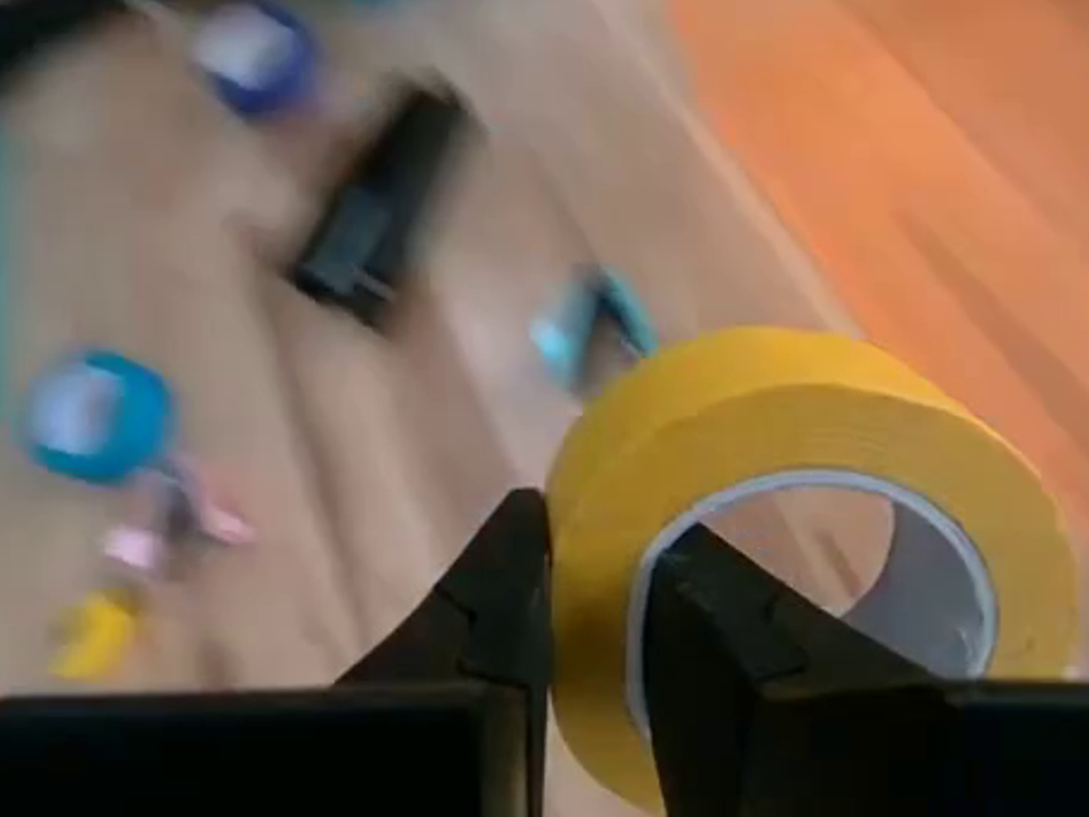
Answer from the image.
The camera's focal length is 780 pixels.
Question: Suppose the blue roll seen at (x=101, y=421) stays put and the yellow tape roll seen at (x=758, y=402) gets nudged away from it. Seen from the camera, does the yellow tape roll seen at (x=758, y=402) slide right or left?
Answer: right

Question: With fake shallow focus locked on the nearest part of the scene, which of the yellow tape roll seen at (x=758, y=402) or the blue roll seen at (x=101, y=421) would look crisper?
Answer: the yellow tape roll

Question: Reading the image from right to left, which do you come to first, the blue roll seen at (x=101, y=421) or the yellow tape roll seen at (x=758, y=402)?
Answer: the yellow tape roll

